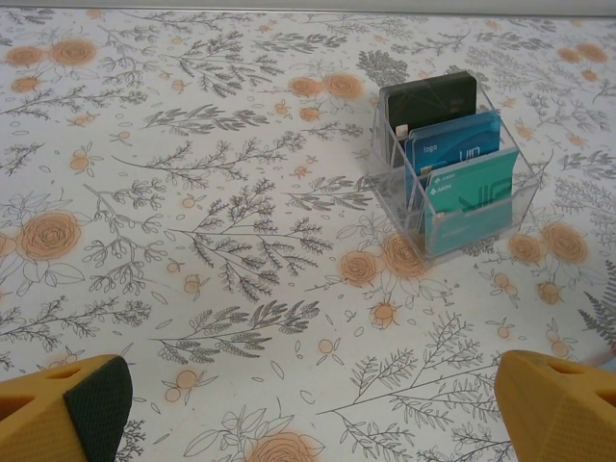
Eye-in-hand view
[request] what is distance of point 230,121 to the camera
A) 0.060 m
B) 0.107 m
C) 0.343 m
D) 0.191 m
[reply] C
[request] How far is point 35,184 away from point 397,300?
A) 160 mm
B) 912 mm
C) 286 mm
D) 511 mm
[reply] C
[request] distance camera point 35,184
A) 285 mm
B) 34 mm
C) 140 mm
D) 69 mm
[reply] A
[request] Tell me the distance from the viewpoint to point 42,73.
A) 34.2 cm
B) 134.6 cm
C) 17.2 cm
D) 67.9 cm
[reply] A
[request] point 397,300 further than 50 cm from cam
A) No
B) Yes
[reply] A
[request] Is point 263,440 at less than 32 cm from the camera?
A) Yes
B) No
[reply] A
